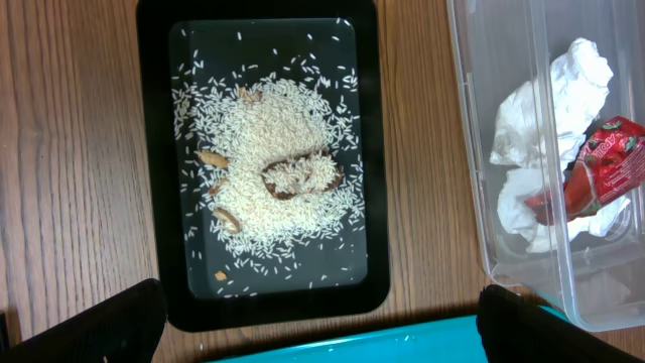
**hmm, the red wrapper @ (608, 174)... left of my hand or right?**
That's right.

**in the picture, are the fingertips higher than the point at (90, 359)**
Yes.

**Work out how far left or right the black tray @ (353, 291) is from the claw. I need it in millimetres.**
Approximately 28 millimetres right.

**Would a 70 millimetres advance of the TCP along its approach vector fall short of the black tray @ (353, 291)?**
Yes.

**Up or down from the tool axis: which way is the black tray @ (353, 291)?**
In the tool frame, pointing straight at the black tray @ (353, 291) requires the gripper to move down.

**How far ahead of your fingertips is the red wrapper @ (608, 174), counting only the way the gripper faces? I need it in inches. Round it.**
I'd say 8 inches.

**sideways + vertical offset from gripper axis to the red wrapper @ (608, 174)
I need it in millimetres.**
It's 265 millimetres right and 54 millimetres down in the gripper's frame.

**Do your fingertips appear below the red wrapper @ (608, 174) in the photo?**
Yes.

